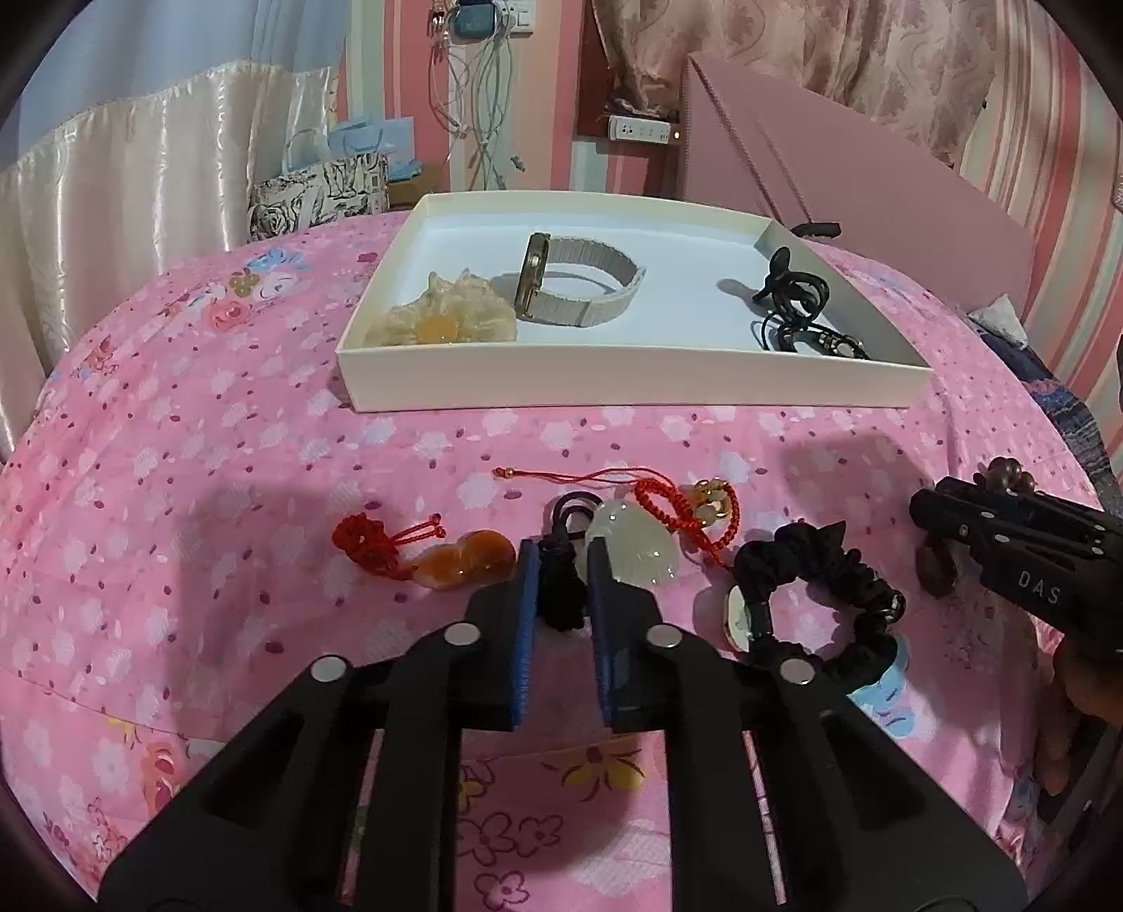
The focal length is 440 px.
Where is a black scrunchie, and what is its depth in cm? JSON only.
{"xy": [808, 552], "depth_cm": 12.7}
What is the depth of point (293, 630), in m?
0.11
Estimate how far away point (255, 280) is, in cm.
24.9
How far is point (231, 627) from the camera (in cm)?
10.4
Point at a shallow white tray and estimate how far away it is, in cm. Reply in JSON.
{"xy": [692, 276], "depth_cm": 29.3}
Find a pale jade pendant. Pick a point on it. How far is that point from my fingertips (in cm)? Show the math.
Where the fingertips would meet: at (559, 561), depth ≈ 13.1 cm
Pale jade pendant: at (641, 546), depth ≈ 13.5 cm
Ahead = object depth - fingertip depth = 13.5 - 13.1 = 0.4 cm
Right of the fingertips ≈ 2.6 cm
Down from the fingertips ≈ -0.4 cm
Total distance = √(ahead² + right² + down²) = √(0.4² + 2.6² + (-0.4)²) = 2.7 cm
